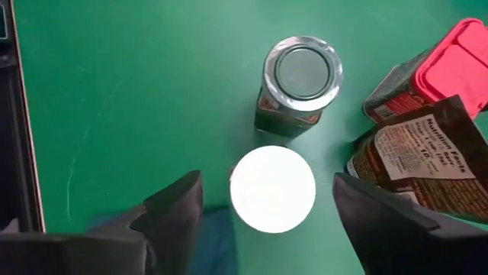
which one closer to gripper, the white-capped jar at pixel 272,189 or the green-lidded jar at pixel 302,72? The white-capped jar.
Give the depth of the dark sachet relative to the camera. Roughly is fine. 154 millimetres.
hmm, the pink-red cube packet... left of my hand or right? Right.
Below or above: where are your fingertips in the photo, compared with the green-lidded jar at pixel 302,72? Below.
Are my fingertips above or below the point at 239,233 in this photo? Above.
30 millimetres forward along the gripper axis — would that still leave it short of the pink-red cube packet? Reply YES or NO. YES.
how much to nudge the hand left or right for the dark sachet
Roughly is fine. Right by 93 millimetres.
